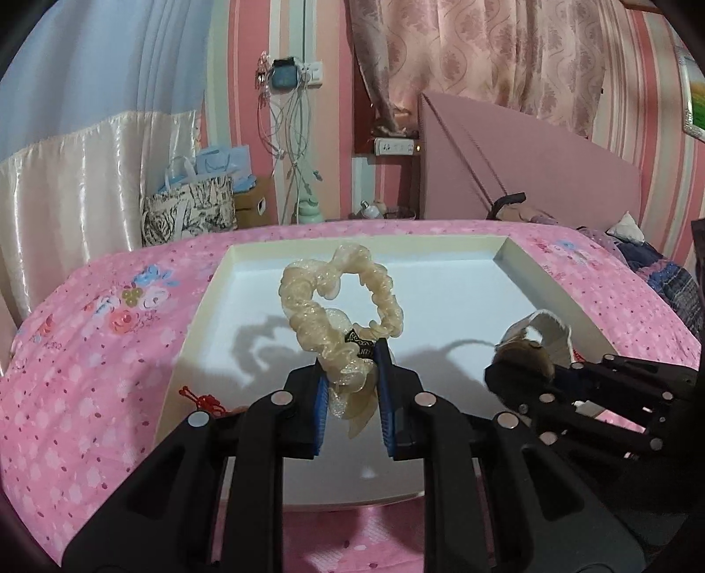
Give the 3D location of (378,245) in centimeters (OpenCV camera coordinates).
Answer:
(2.8, -3.8, 28.9)

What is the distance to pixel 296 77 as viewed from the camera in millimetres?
711

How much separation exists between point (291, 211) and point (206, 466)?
3.342 ft

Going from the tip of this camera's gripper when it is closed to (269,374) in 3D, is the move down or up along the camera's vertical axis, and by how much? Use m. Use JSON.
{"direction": "down", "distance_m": 0.031}

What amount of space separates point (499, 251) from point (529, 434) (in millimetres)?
298

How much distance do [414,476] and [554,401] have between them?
8.4 cm

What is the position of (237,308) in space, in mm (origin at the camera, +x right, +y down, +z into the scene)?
(-105, 25, 232)

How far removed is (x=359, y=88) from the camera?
2.557 feet

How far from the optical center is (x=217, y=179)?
55.1 cm

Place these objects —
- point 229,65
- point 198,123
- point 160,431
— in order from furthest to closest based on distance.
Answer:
point 198,123
point 229,65
point 160,431

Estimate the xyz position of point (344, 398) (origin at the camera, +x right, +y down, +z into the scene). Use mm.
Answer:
(-3, 49, 106)

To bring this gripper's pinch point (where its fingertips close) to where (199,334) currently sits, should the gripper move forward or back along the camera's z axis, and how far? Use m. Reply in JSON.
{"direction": "forward", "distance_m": 0.045}

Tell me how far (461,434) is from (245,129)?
3.370 feet

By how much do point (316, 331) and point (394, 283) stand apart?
17.9cm

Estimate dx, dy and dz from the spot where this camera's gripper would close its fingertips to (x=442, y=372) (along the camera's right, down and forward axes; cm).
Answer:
(6.5, 3.1, 5.1)

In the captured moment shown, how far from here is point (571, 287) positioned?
0.257 metres

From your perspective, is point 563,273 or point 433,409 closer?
point 433,409

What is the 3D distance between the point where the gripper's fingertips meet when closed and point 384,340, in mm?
21

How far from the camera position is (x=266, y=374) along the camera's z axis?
0.581 ft

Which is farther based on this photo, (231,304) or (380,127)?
(380,127)

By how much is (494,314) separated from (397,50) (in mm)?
956

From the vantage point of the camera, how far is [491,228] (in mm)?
384

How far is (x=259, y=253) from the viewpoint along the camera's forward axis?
10.80 inches

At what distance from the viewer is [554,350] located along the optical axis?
14.7 cm

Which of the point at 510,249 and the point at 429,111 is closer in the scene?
the point at 510,249

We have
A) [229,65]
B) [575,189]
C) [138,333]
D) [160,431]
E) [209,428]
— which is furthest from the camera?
[575,189]

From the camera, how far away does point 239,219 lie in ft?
2.298
